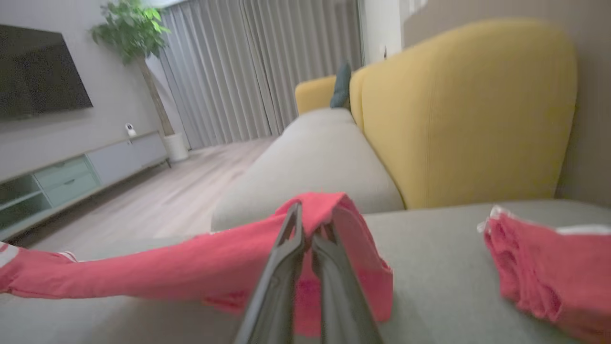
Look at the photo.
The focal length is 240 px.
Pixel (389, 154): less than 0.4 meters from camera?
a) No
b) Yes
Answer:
a
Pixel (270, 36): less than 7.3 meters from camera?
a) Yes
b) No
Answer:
a
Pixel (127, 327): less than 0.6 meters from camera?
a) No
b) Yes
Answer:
b
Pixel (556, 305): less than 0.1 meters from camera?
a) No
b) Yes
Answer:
a
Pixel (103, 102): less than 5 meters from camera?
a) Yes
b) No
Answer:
a
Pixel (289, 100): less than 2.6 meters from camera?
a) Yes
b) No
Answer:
b
